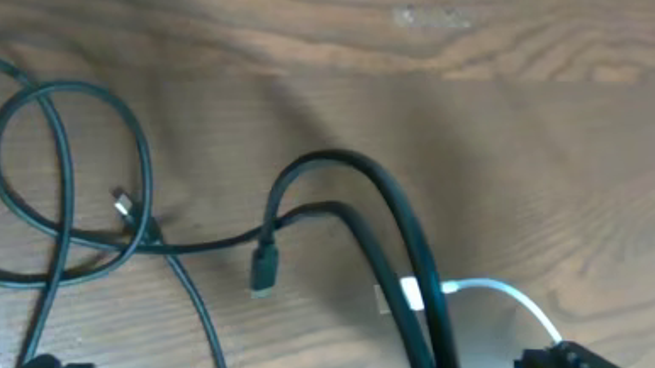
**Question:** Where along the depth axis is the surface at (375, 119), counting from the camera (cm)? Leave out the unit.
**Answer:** 36.7

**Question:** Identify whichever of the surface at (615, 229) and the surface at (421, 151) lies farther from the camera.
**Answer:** surface at (615, 229)

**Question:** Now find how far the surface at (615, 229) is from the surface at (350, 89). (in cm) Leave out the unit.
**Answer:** 34.7

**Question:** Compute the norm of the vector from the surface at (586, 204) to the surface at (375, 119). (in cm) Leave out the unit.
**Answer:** 26.6

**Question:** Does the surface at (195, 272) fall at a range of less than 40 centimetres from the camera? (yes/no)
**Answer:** Yes

